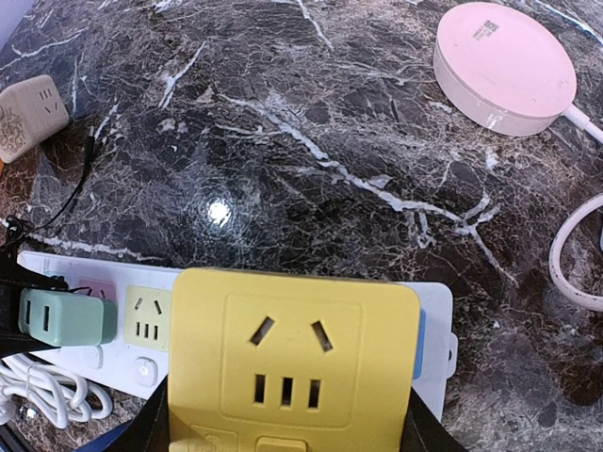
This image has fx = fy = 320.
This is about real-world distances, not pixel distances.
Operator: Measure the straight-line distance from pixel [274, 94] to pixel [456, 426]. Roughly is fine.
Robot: 21 cm
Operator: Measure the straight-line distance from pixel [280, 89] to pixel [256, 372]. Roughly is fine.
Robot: 18 cm
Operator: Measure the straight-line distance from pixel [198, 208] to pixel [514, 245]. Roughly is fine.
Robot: 20 cm
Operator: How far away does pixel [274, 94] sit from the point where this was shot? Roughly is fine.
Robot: 21 cm
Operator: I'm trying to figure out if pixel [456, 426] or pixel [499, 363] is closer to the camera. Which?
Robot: pixel [456, 426]
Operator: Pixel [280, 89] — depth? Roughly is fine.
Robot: 21 cm
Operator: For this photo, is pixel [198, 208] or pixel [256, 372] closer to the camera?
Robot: pixel [256, 372]
